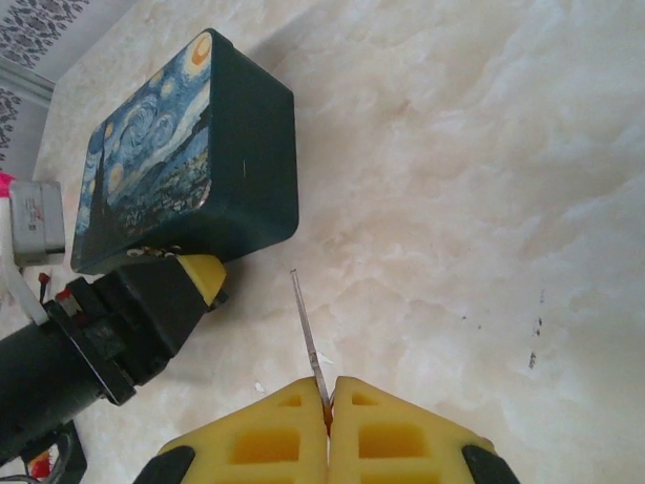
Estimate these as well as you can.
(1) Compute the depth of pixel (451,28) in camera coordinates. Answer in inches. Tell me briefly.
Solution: Pixel (451,28) sits 9.3 inches from the camera.
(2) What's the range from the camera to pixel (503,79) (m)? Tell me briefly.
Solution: The depth of pixel (503,79) is 0.209 metres.
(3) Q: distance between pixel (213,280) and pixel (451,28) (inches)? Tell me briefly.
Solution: The estimated distance from pixel (451,28) to pixel (213,280) is 8.2 inches.
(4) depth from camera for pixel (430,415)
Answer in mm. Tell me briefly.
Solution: From the viewpoint of this photo, pixel (430,415) is 73 millimetres away.
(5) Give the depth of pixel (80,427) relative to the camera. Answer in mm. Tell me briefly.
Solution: The range from the camera to pixel (80,427) is 398 millimetres.
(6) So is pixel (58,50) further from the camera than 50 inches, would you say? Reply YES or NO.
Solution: NO
